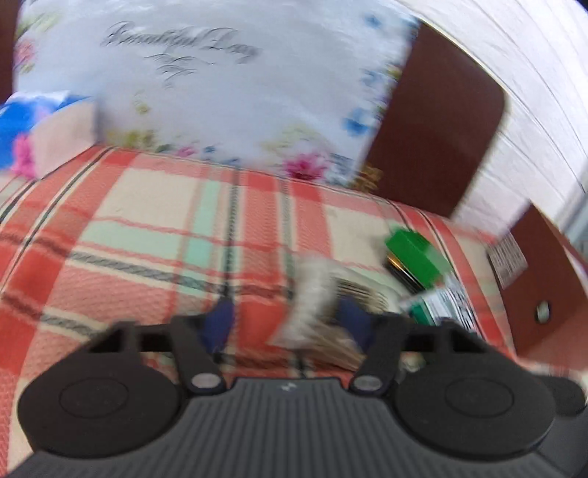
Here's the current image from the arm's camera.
(1) Quick one: depth of the surface at column 113, row 60?
Solution: 20 cm.
(2) Quick one: depth of the surface at column 479, row 79?
Solution: 25 cm.
(3) Quick one: depth of the surface at column 383, row 102?
Solution: 27 cm.
(4) Quick one: depth of the surface at column 282, row 36?
Solution: 22 cm.
(5) Quick one: depth of the surface at column 360, row 133?
Solution: 30 cm.
(6) Quick one: depth of the surface at column 385, row 189?
Solution: 35 cm.
(7) what is distance of the surface at column 233, row 341 to the camera
Solution: 14 cm.
